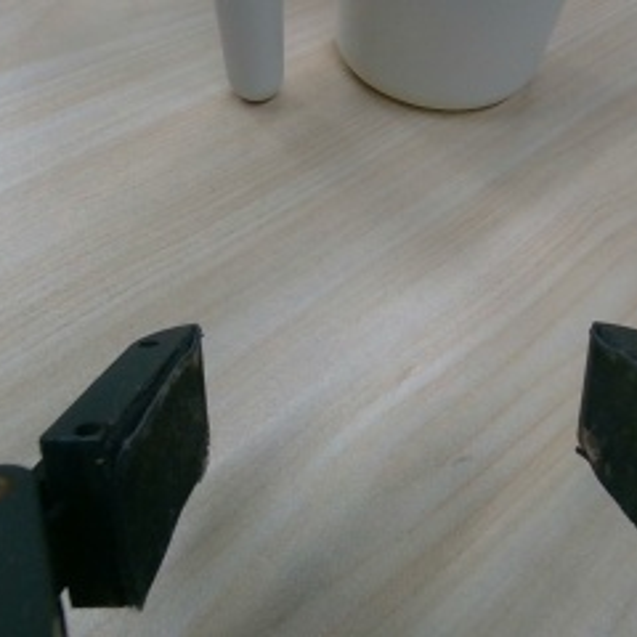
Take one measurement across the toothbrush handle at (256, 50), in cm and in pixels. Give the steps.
Real size: about 1.7 cm
Opposite edges: (224, 50), (282, 50)
Apparent size = 282 - 224 = 58 px
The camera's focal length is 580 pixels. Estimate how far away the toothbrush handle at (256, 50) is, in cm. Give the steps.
Distance from the camera = focal length * real size / apparent size = 580 * 1.7 / 58 = 17.0 cm
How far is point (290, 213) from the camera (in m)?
0.160
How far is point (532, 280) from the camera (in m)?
0.155
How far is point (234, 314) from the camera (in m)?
0.141
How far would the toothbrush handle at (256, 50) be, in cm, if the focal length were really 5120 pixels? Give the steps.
Distance from the camera = focal length * real size / apparent size = 5120 * 1.7 / 58 = 150.1 cm
